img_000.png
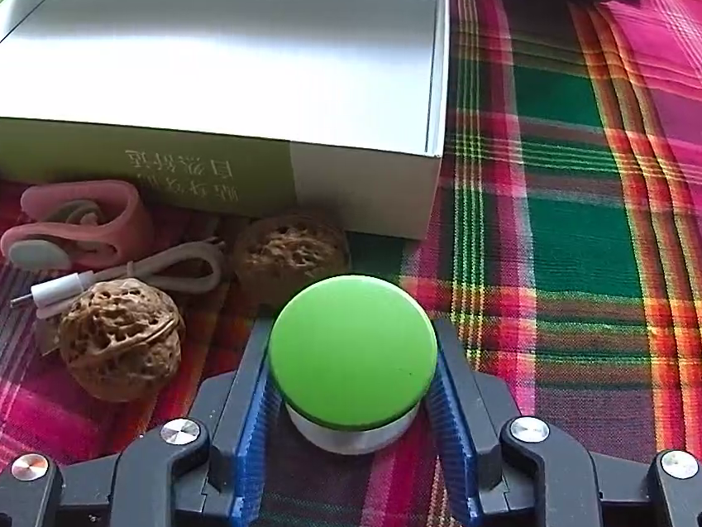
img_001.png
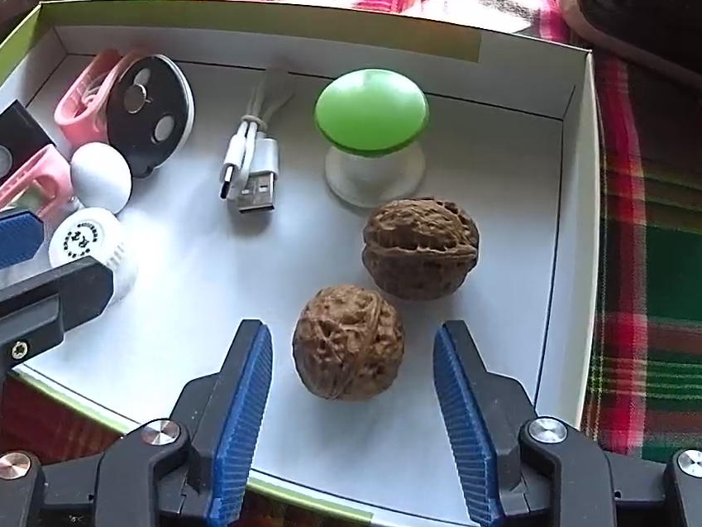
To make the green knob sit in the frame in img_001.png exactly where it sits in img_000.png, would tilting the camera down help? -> no
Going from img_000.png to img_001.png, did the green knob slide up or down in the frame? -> up
